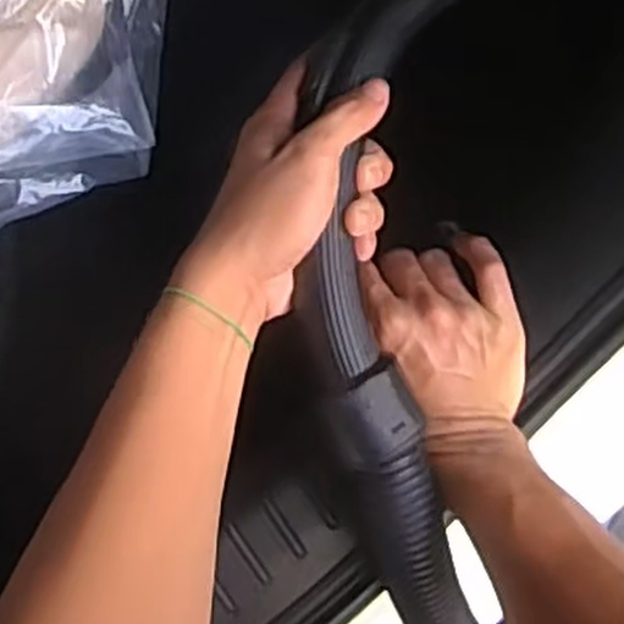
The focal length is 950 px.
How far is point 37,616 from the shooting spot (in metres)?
0.378

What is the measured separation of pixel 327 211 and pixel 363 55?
8.7 cm

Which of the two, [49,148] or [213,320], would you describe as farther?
[49,148]

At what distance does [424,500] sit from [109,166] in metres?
0.252

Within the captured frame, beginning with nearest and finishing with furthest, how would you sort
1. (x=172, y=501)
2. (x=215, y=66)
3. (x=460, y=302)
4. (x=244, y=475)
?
(x=172, y=501), (x=460, y=302), (x=244, y=475), (x=215, y=66)

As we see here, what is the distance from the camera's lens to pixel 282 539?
555 millimetres

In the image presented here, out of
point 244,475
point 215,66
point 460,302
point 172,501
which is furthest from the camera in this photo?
point 215,66

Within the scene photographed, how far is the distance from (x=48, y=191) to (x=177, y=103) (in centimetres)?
29.7

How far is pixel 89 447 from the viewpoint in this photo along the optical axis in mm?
414

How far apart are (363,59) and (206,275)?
0.449 feet

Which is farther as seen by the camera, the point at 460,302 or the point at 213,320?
the point at 460,302

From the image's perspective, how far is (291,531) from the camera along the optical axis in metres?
0.556

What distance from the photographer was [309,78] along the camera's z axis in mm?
474

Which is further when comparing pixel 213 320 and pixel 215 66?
pixel 215 66

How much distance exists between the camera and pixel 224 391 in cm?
43.3

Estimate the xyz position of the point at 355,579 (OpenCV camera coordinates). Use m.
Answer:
(0.025, 0.155, 0.565)

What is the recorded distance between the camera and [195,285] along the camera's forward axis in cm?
43.1

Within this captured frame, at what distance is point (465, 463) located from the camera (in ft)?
1.573

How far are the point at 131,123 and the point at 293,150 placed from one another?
0.130 meters

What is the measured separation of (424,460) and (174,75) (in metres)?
0.443

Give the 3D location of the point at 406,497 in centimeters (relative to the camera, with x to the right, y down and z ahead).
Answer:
(4.7, 9.3, 48.6)

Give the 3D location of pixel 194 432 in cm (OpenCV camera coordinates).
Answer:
(-5.1, 5.2, 41.4)

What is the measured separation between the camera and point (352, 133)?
44.5cm
